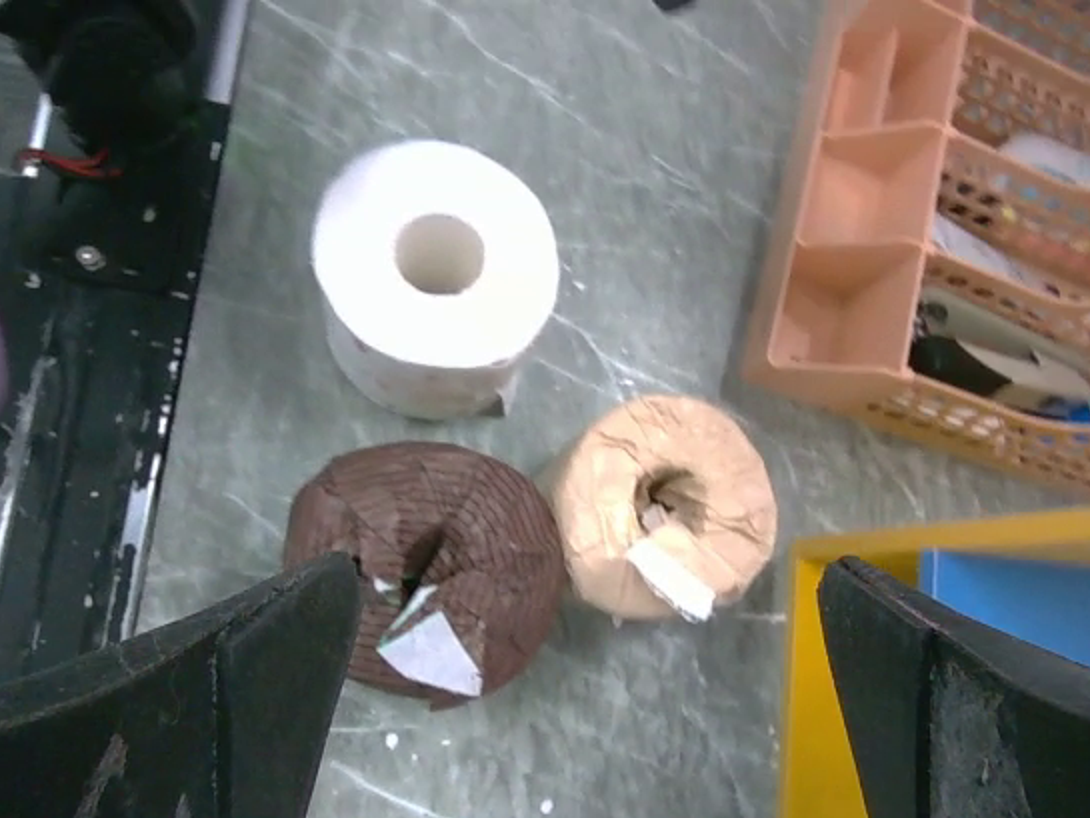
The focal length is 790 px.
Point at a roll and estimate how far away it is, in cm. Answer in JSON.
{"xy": [433, 241], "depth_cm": 36.7}
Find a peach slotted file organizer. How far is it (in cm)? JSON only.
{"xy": [917, 95], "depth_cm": 52.0}
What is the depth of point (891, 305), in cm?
47.3
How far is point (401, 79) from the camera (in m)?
0.475
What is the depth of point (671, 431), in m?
0.373
